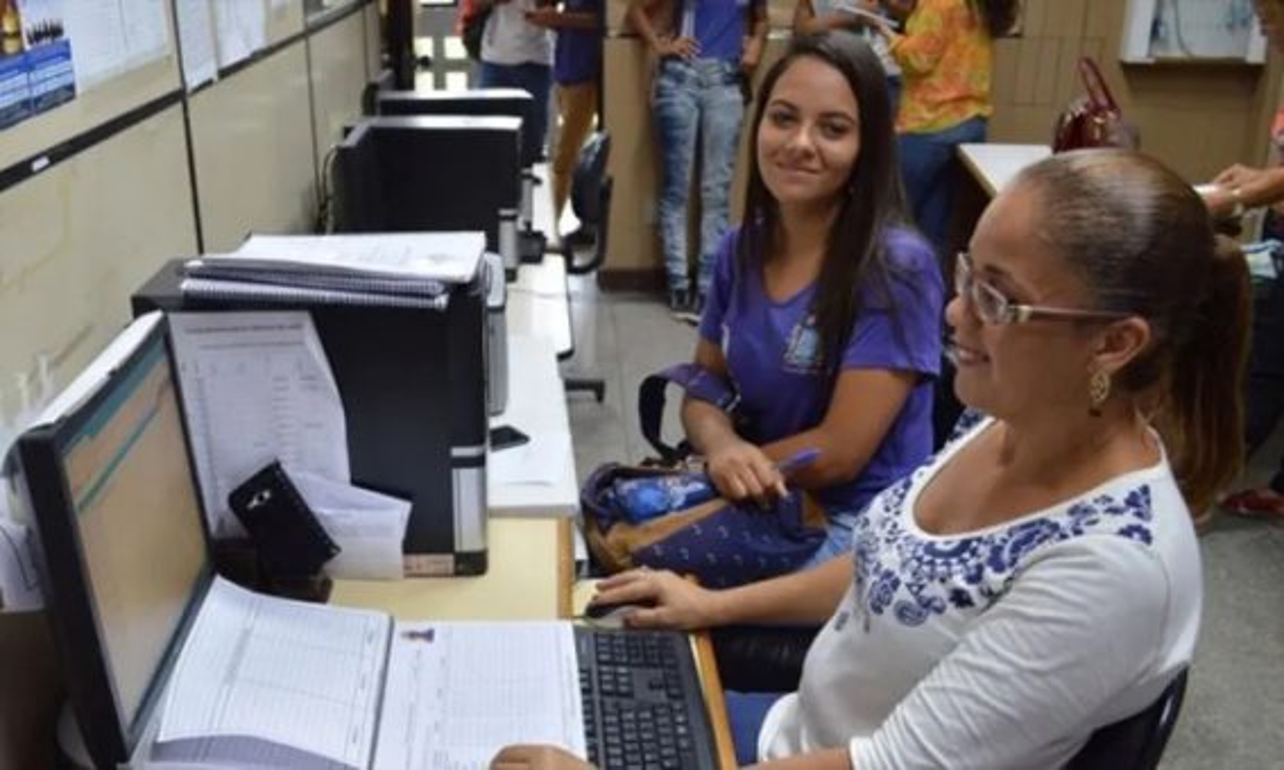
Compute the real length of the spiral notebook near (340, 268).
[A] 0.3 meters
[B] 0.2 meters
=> A
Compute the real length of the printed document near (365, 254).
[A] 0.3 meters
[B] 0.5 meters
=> A
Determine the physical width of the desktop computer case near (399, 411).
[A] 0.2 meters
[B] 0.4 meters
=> A
